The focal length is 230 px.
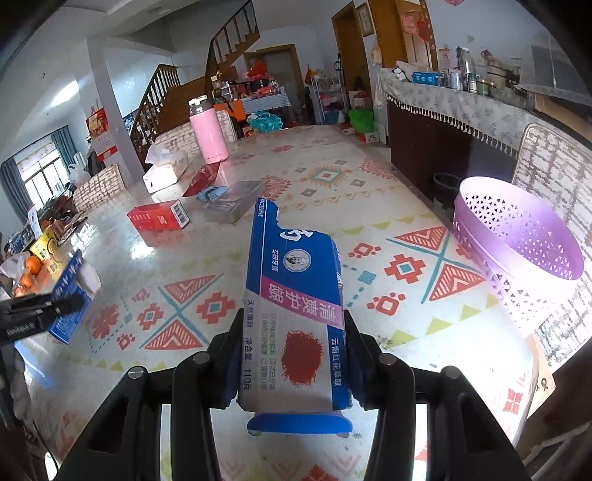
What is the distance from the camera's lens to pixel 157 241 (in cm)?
30.4

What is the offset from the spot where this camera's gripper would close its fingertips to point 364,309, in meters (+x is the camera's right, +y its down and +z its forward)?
(0.052, 0.003, 0.030)

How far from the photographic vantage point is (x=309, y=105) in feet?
11.974

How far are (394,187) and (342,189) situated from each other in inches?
2.87

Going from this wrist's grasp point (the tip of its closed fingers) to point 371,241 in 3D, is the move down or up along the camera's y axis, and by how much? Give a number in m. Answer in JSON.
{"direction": "up", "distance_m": 0.050}

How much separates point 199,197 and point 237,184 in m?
0.081

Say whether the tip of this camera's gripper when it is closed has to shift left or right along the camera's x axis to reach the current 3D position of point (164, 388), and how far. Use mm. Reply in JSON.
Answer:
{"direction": "left", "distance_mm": 47}

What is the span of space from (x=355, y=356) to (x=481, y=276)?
0.159m

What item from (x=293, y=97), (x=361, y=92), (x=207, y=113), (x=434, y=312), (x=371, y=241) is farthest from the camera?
(x=293, y=97)

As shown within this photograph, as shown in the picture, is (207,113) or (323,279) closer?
(323,279)

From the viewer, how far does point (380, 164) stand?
33.6 centimetres

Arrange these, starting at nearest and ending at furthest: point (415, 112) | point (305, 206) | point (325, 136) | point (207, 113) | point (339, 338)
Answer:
point (339, 338), point (305, 206), point (207, 113), point (325, 136), point (415, 112)

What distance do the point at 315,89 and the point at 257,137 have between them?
3506 millimetres

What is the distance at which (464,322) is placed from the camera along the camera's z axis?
0.127m

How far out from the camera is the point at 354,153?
0.390 metres

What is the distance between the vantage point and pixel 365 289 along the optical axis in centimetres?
17.1

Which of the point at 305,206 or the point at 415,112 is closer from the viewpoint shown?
the point at 305,206

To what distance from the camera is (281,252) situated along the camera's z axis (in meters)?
0.122

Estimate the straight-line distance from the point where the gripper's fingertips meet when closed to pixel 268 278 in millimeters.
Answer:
33

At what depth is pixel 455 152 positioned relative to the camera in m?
1.172

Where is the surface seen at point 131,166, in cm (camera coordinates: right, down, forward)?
(-211.7, -117.5, 226.8)

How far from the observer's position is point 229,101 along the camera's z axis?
2.299 meters

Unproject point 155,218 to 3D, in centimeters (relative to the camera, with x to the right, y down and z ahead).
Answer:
(-21.4, -5.7, 30.7)

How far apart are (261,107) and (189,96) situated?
1.845m

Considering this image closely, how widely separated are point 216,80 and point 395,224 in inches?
127.50

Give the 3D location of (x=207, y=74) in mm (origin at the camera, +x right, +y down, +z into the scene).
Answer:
(-1278, -2747, 2444)

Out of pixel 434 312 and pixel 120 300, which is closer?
pixel 434 312
